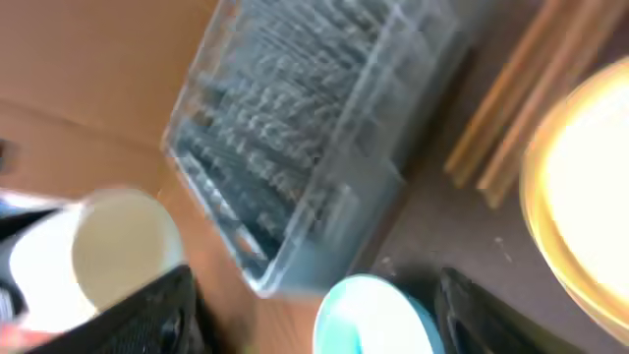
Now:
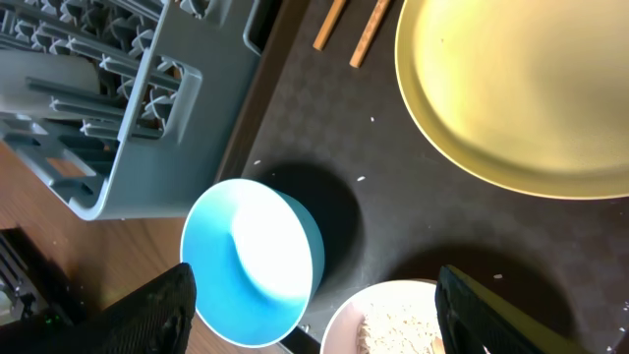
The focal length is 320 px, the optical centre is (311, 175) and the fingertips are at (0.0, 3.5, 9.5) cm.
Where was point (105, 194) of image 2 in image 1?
[270, 271]
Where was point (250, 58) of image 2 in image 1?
[388, 175]
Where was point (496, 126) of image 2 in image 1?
out of view
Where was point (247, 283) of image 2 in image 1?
out of view
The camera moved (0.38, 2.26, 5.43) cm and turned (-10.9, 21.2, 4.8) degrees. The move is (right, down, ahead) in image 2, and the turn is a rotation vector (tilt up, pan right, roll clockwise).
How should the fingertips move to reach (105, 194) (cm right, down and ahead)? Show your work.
In image 1: (270, 271)
Lens distortion: small
With the camera's turn undone = (270, 271) rotated by (10.9, -21.2, -4.8) degrees = (149, 223)
Parallax in x = 149 - 105 = 44 px
Pixels from centre = 149 - 311 = -162 px
Depth = (focal length × move right - pixels from centre × move ahead) / parallax = (320 × 0.38 - (-162) × 5.43) / 44 = (121.6 - (-879.66)) / 44 = 1001.26 / 44 = 22.8 cm
Right of the camera ≈ -14.9 cm
Down from the camera ≈ 1.3 cm
Offset = (right, down, depth) - fingertips = (-14.9, 1.3, 22.8) - (0.0, 3.5, 9.5) = (-14.9, -2.2, 13.3) cm
Would closing now pinch that exact spot? no
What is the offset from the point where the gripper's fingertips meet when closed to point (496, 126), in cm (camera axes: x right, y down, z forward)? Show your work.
In image 1: out of view, so can't triangulate
Depth by eye ≈ 19.5 cm
Right of the camera = (x - centre x) × depth / focal length = (496 - 311) × 19.5 / 320 = 11.3 cm
Down from the camera = (y - centre y) × depth / focal length = (126 - 175) × 19.5 / 320 = -3.0 cm
Offset = (right, down, depth) - fingertips = (11.3, -3.0, 19.5) - (0.0, 3.5, 9.5) = (11.3, -6.5, 10.0) cm
Would closing now pinch that exact spot? no
